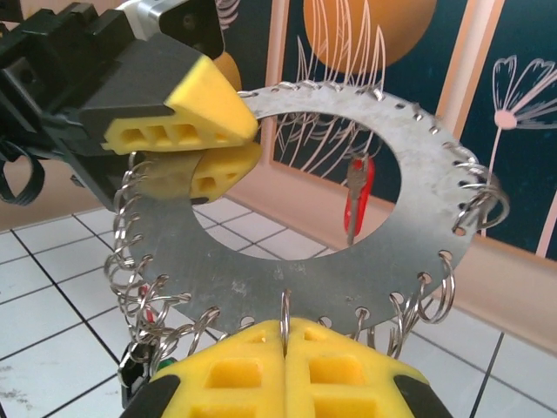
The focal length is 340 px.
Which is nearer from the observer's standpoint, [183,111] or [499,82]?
[183,111]

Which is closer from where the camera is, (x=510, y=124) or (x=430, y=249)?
(x=430, y=249)

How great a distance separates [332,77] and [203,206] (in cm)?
37.8

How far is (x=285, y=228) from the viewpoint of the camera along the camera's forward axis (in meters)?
0.706

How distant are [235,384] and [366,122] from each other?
0.398ft

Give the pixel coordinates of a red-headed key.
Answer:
[361, 205]

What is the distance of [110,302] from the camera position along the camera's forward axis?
0.459 m

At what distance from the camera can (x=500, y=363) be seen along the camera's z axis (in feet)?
1.409

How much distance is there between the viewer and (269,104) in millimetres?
171

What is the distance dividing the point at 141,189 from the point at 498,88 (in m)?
0.489

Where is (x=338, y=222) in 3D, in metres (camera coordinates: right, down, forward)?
(0.117, 0.019, 0.672)

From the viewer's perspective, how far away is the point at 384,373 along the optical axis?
0.063 meters

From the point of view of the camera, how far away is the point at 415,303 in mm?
101

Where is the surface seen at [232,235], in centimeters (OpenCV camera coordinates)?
(-8.7, 4.4, 66.0)

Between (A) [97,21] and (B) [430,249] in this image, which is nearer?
(B) [430,249]

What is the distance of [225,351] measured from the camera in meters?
0.073

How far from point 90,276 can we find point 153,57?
0.452 metres

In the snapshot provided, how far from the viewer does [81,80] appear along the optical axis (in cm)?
14.8
